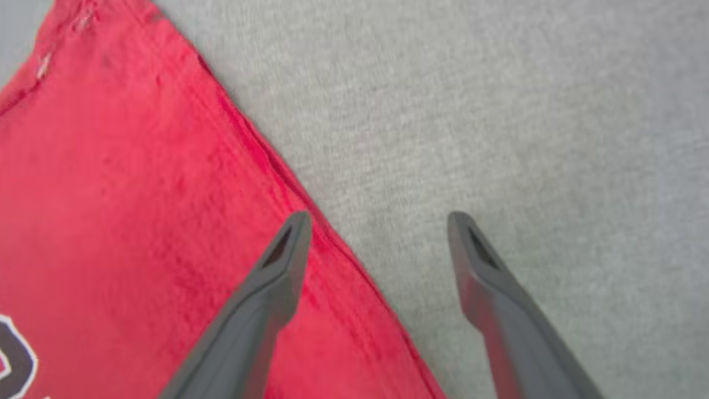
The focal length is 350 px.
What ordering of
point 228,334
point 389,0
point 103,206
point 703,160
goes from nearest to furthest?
point 228,334, point 703,160, point 389,0, point 103,206

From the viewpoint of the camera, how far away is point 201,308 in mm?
162

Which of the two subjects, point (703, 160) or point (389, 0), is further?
point (389, 0)

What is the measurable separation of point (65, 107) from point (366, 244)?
7.39 inches

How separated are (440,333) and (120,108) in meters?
0.194

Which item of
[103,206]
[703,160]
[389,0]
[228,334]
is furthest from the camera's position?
[103,206]

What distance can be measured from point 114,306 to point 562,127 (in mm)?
217

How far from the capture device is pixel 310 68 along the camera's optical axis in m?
0.163

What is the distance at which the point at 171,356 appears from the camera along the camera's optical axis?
0.532 ft

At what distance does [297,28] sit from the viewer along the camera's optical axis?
0.546ft

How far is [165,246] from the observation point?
0.170m

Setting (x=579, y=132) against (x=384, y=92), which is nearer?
(x=579, y=132)

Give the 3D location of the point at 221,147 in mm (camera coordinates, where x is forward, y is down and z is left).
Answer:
(169, -25, 63)

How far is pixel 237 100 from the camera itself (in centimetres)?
17.1

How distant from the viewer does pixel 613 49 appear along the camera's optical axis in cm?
12.8

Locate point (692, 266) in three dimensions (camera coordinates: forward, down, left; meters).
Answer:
(0.112, 0.023, -0.119)

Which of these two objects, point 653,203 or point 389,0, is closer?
point 653,203

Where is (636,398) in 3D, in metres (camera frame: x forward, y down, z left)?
(0.112, 0.070, -0.098)

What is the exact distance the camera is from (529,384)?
0.192ft

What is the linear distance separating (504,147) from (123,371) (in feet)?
0.652

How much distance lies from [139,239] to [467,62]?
0.571 feet

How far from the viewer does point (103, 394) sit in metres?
0.164

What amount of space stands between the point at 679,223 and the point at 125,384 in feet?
0.791
